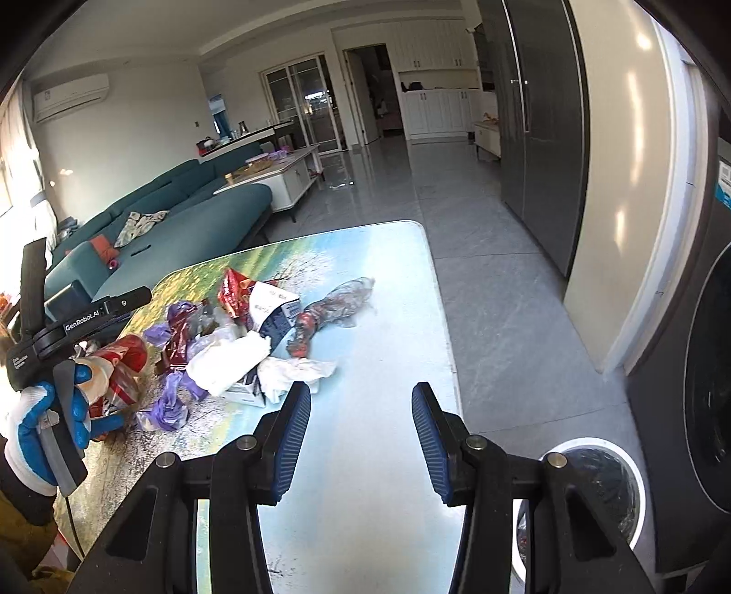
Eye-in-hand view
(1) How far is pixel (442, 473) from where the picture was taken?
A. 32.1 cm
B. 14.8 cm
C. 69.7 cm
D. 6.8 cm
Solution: D.
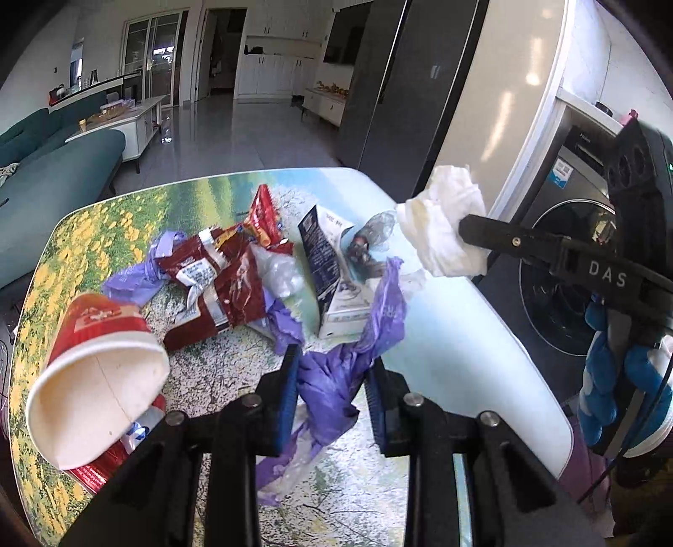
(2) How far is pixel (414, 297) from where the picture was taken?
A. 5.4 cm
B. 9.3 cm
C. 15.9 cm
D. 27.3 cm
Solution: D.
